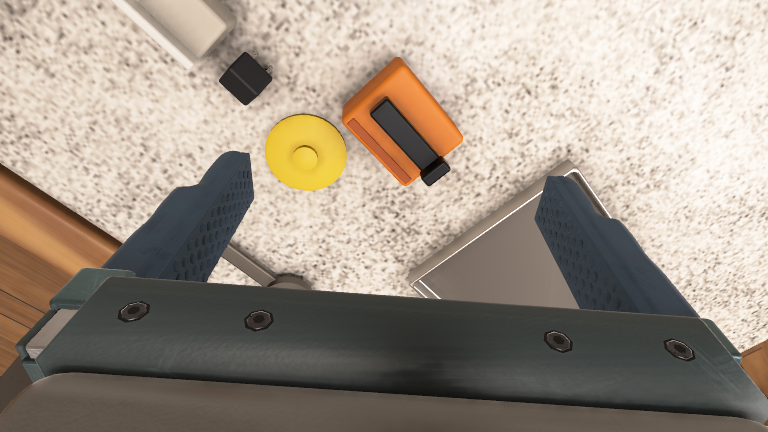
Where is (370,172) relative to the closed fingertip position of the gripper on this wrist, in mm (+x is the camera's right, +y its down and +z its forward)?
(-21, -42, 350)

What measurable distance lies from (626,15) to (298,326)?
51.0 cm

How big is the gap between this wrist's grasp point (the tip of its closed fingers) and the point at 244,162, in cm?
5.7

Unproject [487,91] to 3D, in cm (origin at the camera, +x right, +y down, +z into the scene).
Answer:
(11.6, -13.9, 47.2)

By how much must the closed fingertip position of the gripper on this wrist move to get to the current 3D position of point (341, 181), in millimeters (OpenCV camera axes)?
(-57, -31, 354)

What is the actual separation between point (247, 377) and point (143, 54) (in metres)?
0.471

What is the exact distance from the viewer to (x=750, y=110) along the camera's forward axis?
50.4 cm

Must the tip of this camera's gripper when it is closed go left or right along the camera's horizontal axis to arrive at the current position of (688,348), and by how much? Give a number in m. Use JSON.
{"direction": "right", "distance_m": 0.047}

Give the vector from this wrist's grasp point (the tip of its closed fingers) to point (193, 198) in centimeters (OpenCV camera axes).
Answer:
(-6.1, 0.6, -3.9)

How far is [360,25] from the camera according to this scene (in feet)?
1.410

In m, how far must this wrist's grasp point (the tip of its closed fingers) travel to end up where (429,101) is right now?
0.278

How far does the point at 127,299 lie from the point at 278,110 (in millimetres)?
423

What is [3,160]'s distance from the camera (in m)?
0.478

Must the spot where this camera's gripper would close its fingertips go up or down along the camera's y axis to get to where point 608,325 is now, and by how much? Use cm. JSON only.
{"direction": "down", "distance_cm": 3.1}

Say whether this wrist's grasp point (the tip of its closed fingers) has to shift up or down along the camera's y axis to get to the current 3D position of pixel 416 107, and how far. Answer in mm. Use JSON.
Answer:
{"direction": "up", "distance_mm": 97}

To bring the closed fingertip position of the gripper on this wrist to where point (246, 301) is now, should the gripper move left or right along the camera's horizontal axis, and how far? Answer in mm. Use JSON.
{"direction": "left", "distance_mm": 29}

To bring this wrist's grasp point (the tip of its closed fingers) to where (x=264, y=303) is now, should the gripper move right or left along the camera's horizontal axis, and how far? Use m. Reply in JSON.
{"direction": "left", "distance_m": 0.026}

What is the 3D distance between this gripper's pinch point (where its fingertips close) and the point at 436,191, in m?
0.375

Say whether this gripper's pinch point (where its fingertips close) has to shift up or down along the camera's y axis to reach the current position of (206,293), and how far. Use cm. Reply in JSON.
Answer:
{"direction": "down", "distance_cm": 2.5}

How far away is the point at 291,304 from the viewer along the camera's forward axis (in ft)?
0.244
